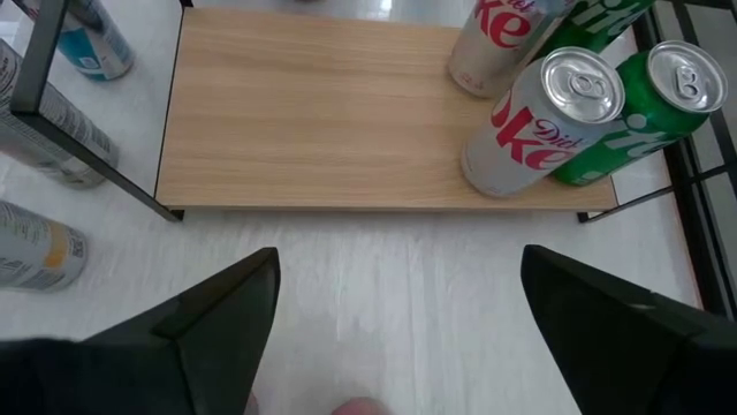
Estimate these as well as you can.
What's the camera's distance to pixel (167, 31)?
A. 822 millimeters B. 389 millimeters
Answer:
B
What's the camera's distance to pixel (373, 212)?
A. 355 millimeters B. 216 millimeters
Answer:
A
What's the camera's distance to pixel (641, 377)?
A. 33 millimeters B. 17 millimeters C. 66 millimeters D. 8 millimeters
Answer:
C
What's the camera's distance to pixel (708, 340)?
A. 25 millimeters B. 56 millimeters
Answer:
B
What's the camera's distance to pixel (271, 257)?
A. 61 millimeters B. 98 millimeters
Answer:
B
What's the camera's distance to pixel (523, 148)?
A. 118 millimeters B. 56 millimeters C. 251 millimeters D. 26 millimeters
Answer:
C
